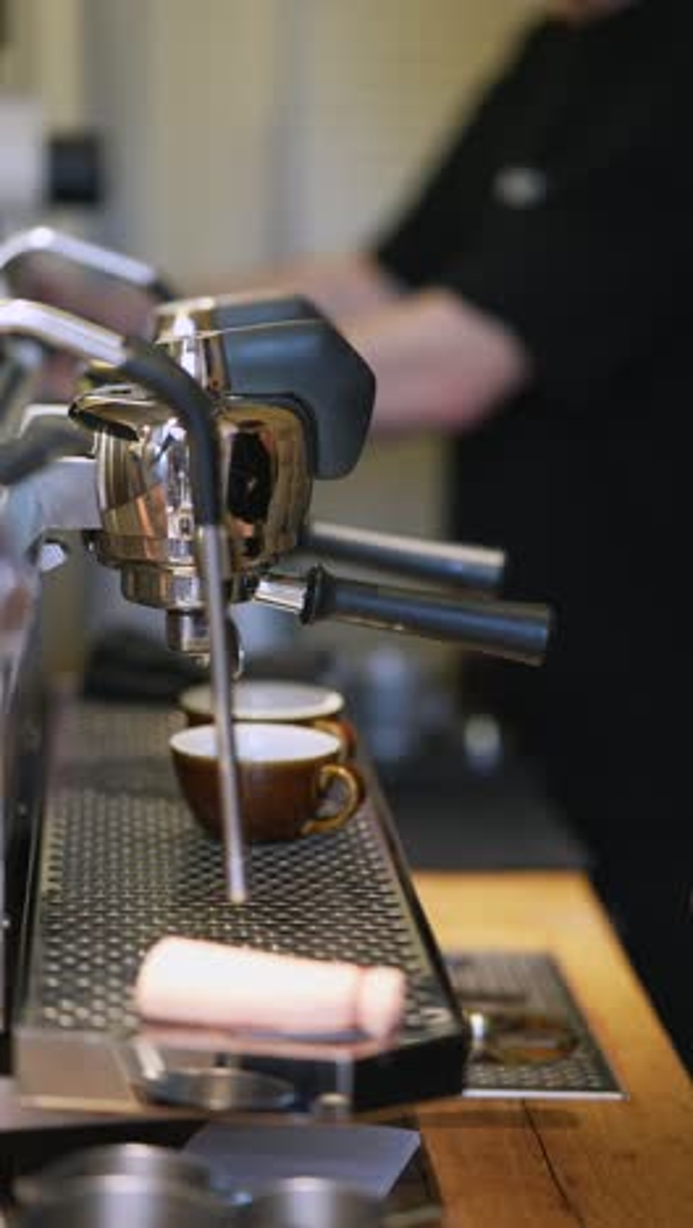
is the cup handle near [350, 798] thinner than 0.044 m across yes
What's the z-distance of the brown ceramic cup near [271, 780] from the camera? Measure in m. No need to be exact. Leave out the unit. 1.5
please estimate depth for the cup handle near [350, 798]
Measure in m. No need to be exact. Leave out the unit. 1.5
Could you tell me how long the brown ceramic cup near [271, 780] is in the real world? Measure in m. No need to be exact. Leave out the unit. 0.1
